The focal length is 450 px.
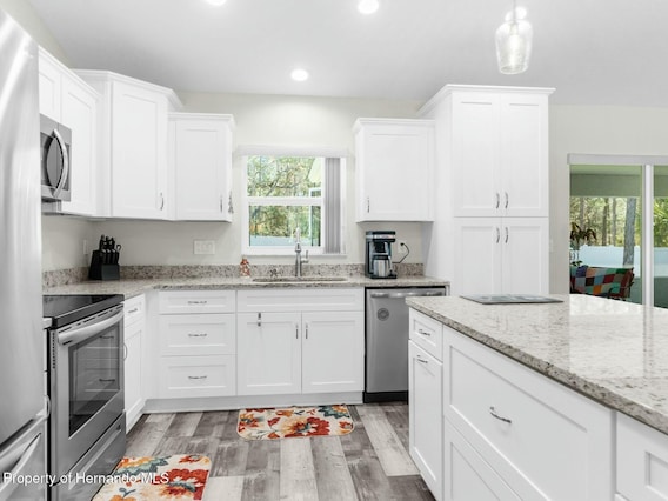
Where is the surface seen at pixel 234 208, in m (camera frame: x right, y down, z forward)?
(-0.86, -0.36, 3.91)

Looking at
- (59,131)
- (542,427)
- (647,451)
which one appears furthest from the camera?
(59,131)

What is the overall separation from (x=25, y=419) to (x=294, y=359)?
7.38 feet

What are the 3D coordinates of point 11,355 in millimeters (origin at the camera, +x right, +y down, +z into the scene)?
(-741, 242, 1031)

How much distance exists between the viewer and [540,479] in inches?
43.4

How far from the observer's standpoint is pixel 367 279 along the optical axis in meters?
3.64

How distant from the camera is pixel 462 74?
378 cm

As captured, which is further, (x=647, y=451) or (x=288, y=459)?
(x=288, y=459)

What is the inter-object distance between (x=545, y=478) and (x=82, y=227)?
3.56 meters

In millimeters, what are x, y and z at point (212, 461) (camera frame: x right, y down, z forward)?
(-662, 1147, 2448)

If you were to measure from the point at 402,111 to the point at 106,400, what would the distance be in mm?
3235

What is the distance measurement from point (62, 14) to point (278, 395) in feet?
9.84

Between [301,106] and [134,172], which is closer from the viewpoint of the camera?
[134,172]

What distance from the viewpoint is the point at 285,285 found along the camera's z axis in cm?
324

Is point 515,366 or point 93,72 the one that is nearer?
point 515,366

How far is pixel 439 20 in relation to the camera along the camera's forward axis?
3.19 m

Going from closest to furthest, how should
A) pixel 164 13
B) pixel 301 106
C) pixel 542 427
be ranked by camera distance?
1. pixel 542 427
2. pixel 164 13
3. pixel 301 106

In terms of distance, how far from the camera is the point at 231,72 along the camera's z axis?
3.62 meters

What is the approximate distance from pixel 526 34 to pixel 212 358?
8.86ft

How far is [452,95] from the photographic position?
11.1 ft

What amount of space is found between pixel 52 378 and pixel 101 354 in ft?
1.51

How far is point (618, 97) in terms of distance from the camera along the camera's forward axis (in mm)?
4127

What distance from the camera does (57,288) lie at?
283cm
